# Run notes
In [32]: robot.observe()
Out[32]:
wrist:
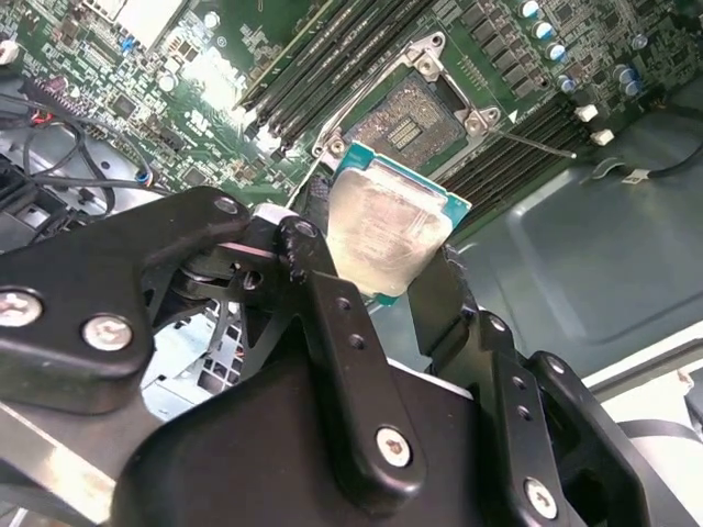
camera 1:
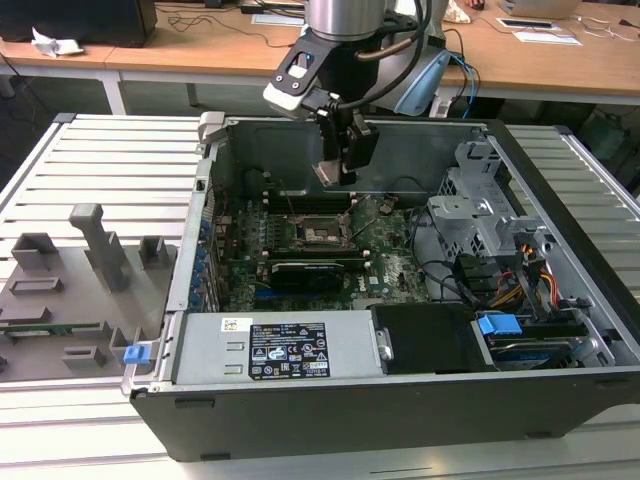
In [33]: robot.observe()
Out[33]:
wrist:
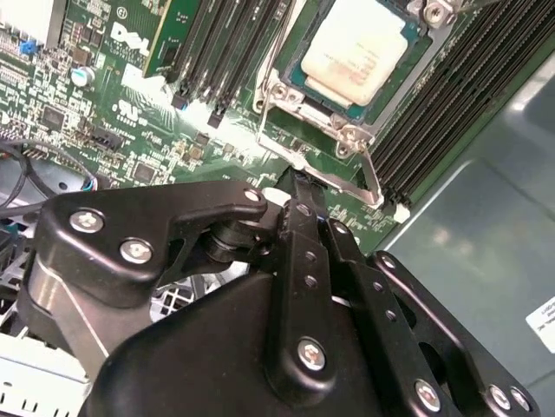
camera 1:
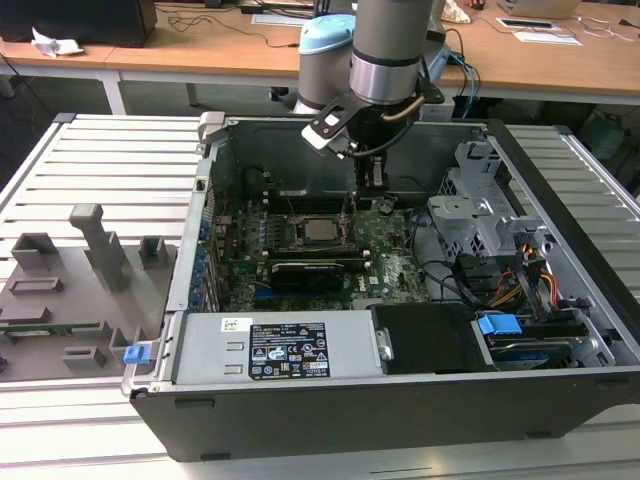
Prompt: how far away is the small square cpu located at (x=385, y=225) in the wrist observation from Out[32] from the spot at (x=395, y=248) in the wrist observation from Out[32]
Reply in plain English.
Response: Best guess: 10 mm.

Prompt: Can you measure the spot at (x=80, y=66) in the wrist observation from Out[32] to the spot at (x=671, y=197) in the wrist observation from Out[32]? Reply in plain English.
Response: That's roughly 332 mm.

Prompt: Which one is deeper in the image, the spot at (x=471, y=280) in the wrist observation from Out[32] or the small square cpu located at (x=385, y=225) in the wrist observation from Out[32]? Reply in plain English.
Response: The farther one is the spot at (x=471, y=280) in the wrist observation from Out[32].

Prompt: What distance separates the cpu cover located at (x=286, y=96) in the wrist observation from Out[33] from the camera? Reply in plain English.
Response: Somewhere near 185 mm.

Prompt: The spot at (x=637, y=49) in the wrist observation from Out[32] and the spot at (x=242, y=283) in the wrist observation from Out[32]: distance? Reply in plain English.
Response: That's roughly 260 mm.

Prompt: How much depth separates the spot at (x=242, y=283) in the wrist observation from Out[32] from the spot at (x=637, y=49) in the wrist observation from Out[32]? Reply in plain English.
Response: 133 mm.

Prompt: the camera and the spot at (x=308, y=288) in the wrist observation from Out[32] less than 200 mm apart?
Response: Yes.

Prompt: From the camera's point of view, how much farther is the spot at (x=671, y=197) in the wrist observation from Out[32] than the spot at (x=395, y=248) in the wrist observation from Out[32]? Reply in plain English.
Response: 70 mm.

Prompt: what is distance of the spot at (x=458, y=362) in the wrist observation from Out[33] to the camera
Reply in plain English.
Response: 89 mm from the camera.

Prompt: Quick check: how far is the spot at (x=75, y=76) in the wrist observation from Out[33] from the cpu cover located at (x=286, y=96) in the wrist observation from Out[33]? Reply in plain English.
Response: Around 111 mm, point to point.

